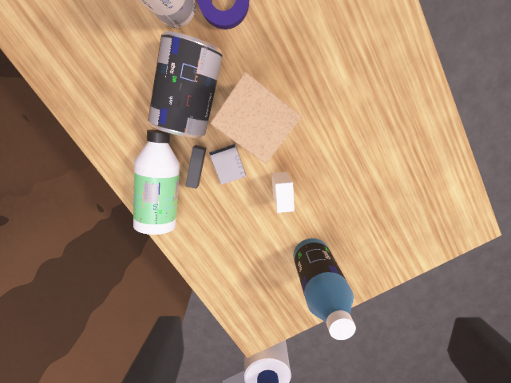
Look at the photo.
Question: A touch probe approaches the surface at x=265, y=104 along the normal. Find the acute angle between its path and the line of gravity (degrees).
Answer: 0 deg.

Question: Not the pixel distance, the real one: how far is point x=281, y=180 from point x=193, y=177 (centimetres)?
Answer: 13cm.

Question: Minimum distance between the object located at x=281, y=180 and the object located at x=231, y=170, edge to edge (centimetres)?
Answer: 4cm.

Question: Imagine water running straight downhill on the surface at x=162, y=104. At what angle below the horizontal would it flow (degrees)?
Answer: 24 deg.

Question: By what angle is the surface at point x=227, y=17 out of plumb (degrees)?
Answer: 90 deg.

